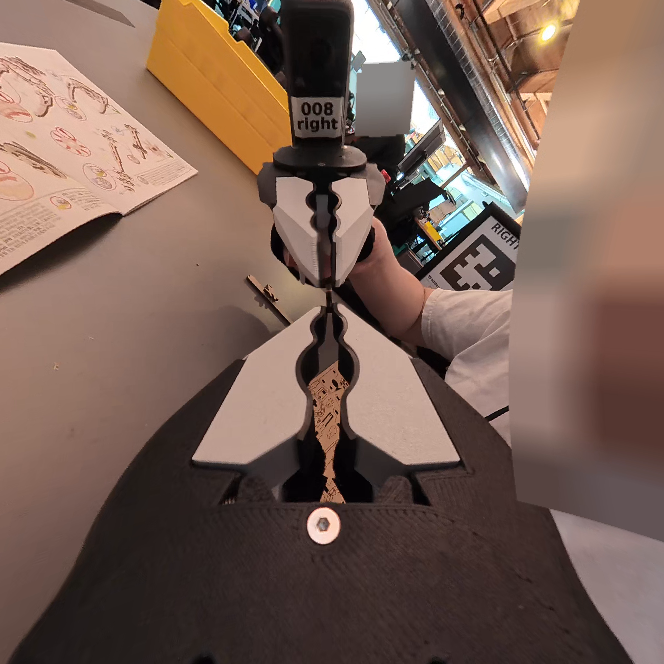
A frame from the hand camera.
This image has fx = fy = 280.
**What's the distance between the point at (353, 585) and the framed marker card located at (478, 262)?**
The distance from the point at (353, 585) to the framed marker card located at (478, 262) is 0.872 m.

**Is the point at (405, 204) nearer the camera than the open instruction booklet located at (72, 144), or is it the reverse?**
When the point at (405, 204) and the open instruction booklet located at (72, 144) are compared by distance to the camera, the closer is the open instruction booklet located at (72, 144).

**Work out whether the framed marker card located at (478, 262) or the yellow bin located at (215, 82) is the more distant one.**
Ranking the framed marker card located at (478, 262) and the yellow bin located at (215, 82) by depth, the farther comes out as the framed marker card.

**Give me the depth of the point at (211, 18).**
The point at (211, 18) has a depth from the camera of 0.448 m.

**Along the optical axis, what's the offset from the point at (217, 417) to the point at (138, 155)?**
The additional distance from the camera to the point at (138, 155), beyond the point at (217, 417), is 0.187 m.

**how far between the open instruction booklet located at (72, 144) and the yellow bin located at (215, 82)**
A string stretched from the open instruction booklet located at (72, 144) to the yellow bin located at (215, 82) would measure 0.277 m.

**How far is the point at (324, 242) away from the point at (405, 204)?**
Measured in 3D, the distance from the point at (324, 242) to the point at (405, 204) is 2.169 m.

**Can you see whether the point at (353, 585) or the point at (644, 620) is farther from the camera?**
Between the point at (353, 585) and the point at (644, 620), the object deeper in the scene is the point at (644, 620).

